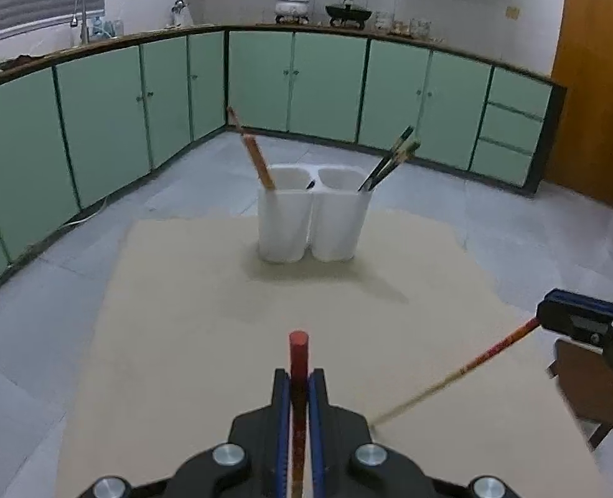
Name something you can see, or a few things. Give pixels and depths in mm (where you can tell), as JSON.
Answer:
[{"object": "beige tablecloth", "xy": [183, 330], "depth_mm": 432}, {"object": "red-topped chopstick", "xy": [295, 442]}, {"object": "white two-cup holder", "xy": [313, 221], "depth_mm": 530}]

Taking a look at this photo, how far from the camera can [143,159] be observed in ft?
6.124

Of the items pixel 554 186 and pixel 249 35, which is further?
pixel 554 186

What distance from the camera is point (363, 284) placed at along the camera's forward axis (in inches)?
20.77

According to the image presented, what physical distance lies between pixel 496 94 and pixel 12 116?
2.404 m

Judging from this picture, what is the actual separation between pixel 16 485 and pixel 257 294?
840mm

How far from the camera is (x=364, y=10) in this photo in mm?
2142

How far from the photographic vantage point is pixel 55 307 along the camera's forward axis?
1129mm

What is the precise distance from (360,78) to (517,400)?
7.205 feet

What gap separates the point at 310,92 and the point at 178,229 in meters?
2.006

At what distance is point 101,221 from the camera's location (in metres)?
1.593

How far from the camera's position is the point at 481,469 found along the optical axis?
303mm

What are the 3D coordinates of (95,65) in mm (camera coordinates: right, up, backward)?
(-907, 834, -1357)

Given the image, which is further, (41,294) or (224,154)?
(224,154)

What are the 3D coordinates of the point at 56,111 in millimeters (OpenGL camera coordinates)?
(-1006, 592, -1254)

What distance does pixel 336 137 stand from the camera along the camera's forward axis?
8.101ft

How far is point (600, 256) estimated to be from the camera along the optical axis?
1.730 metres

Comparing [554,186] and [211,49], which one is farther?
[554,186]
